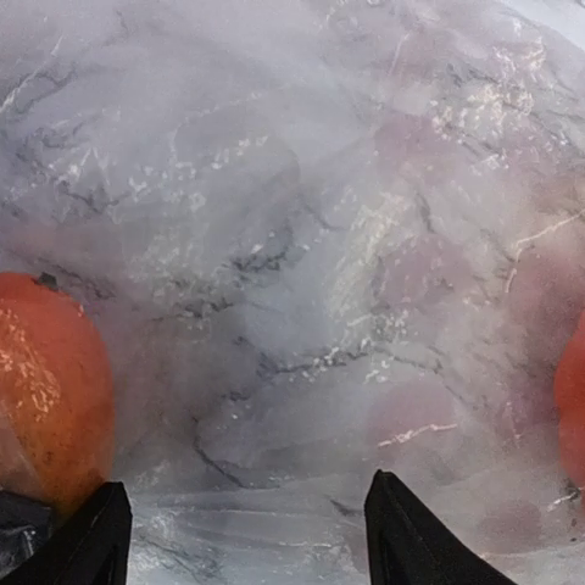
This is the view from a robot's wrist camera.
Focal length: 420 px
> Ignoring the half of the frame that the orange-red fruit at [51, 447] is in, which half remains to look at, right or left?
right
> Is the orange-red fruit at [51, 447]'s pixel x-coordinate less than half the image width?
yes
